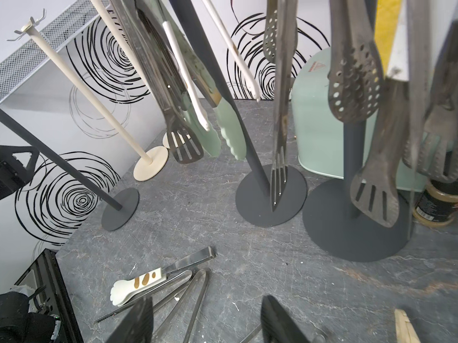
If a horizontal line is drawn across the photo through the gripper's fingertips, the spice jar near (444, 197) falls above it.
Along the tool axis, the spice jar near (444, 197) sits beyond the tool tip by 14.2 cm.
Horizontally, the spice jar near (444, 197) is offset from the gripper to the right.
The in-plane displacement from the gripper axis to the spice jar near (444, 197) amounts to 26.3 cm right and 2.6 cm down.
